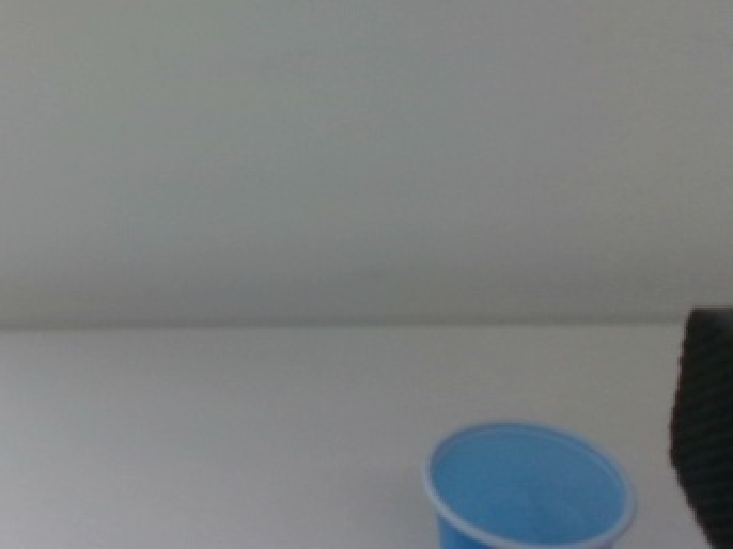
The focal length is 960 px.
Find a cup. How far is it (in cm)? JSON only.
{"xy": [528, 488], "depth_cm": 38.3}
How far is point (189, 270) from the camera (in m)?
0.647
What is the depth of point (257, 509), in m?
0.444
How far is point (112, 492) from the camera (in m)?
0.460
